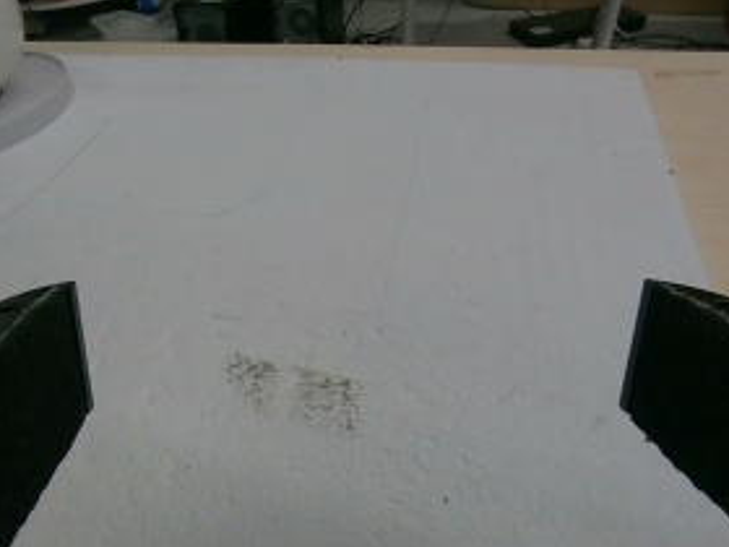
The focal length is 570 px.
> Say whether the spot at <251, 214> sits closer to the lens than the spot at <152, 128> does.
Yes.
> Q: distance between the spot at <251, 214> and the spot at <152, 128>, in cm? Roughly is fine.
12 centimeters.
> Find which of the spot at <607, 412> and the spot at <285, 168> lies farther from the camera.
The spot at <285, 168>.
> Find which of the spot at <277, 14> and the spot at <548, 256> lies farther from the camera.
The spot at <277, 14>.
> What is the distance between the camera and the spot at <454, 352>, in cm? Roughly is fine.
21 centimeters.
